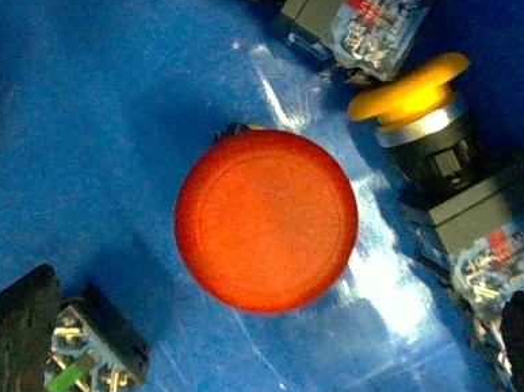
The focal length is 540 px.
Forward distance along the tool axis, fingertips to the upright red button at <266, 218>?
0.009 m.
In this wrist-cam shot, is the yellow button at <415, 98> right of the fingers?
Yes.
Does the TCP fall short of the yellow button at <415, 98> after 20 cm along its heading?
No.
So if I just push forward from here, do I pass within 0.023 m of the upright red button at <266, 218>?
Yes.
